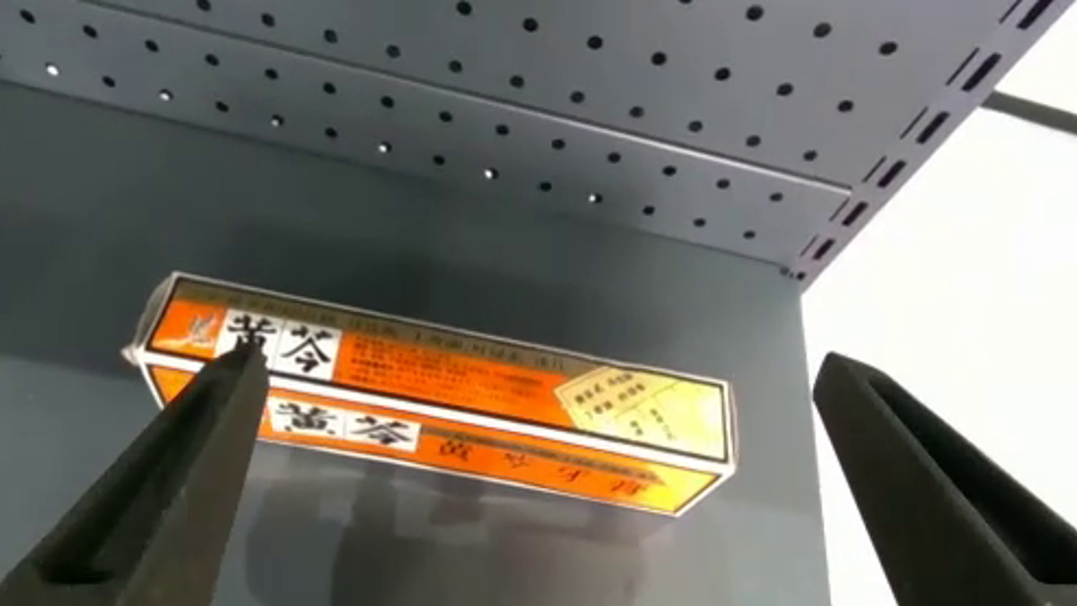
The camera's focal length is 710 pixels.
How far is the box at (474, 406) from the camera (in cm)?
22.5
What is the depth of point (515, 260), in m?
0.320
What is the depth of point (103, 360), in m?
0.263
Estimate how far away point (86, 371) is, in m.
0.260
